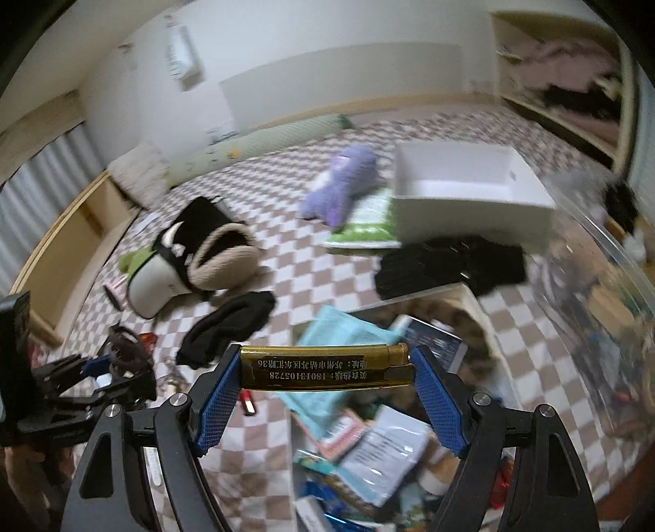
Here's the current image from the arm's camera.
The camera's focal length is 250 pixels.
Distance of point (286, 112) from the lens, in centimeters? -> 98.3 cm
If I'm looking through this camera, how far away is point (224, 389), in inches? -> 3.2 in
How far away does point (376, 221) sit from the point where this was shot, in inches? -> 18.0 in
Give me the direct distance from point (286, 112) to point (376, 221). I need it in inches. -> 35.8 in
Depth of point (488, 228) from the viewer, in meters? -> 0.364 m
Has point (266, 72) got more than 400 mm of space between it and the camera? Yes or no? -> Yes
